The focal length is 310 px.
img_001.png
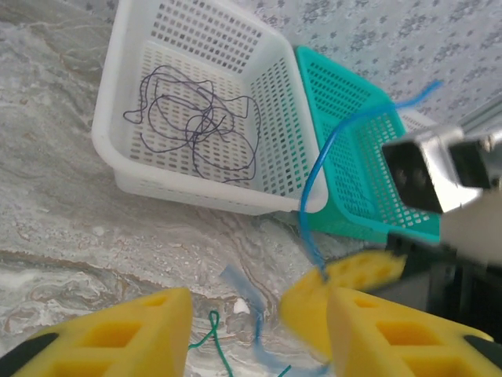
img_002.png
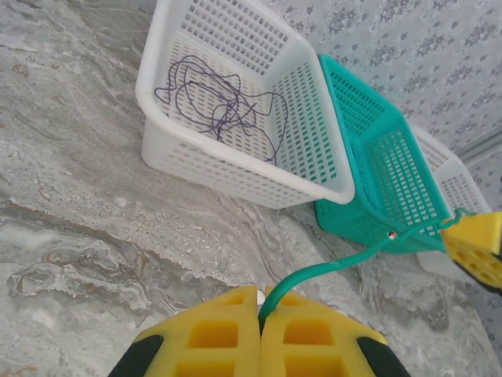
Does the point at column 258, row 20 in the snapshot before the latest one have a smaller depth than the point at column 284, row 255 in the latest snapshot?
No

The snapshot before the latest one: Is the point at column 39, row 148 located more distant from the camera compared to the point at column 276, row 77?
No

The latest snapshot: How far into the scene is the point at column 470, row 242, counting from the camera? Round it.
9 in

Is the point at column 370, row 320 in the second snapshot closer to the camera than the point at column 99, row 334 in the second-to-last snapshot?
No

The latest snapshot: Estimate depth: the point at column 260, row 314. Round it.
3 in

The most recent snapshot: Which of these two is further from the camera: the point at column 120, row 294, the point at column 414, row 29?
The point at column 414, row 29

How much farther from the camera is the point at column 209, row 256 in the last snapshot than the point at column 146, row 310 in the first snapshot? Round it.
10 in

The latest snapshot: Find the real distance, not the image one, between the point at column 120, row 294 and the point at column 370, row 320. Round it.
13 in

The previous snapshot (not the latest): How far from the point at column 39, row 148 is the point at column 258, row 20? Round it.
15 in

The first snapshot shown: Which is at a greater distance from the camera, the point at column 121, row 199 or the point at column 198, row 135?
The point at column 198, row 135

